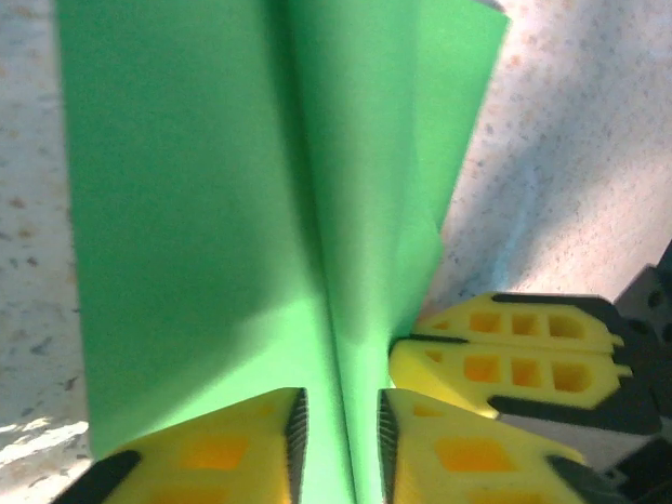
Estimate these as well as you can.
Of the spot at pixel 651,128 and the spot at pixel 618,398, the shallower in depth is the spot at pixel 618,398.
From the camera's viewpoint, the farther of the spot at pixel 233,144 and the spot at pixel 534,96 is the spot at pixel 534,96.
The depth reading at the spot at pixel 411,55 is 8.8 cm.
